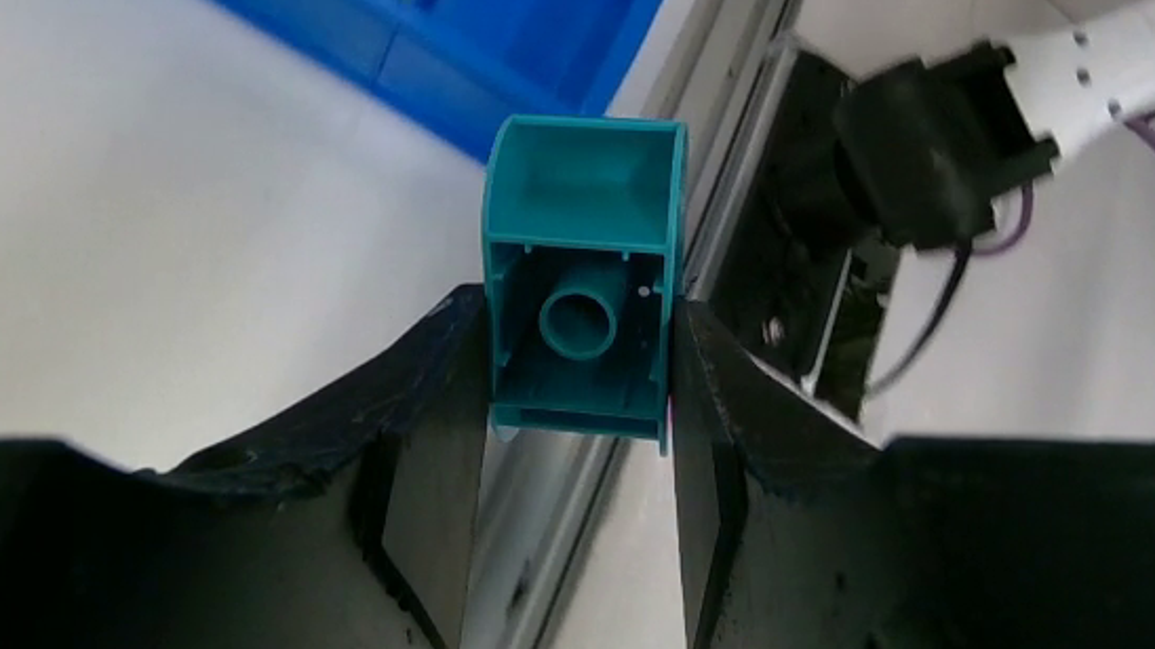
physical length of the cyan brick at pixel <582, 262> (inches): 2.1
